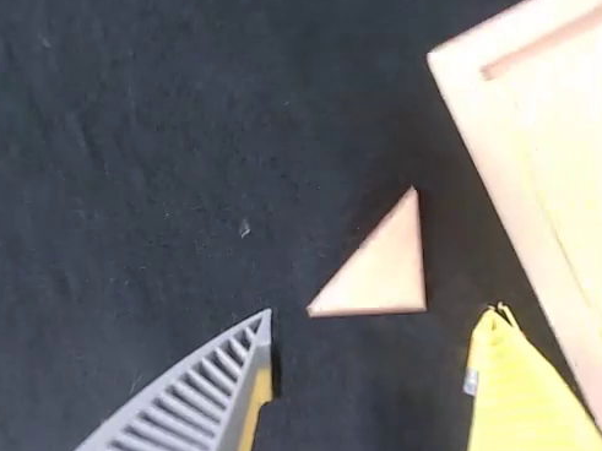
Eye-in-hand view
need distance the small tan triangle at <380, 276> to the surface at <134, 260>
No need to be exact. Approx. 8 cm.
How far away from the viewer does the small tan triangle at <380, 276> sit? No need to be exact. Approx. 16 cm.
how far away is the surface at <247, 267> from the surface at <184, 409>
No need to be exact. Approx. 8 cm.
Tell me the distance between the surface at <330, 60> and the surface at <600, 16>. No need to be exact. Approx. 7 cm.
Find the distance between the surface at <511, 219> and the camera. No need to be exact. Approx. 15 cm.
Which is further off, the surface at <600, 16> or the surface at <184, 409>? The surface at <600, 16>.
